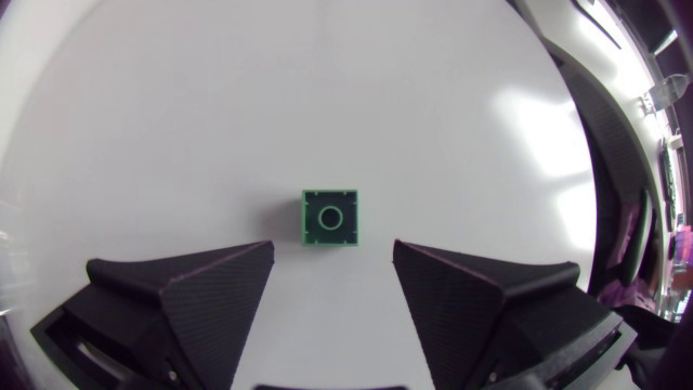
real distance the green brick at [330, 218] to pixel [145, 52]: 26.1 cm.
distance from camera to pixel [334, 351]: 14.2 cm.
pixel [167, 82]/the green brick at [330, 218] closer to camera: The green brick at [330, 218].
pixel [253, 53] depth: 17.6 cm.
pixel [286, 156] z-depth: 16.3 cm.
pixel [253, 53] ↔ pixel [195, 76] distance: 5.5 cm.
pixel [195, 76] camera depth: 17.2 cm.
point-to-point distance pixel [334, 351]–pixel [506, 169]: 19.3 cm.
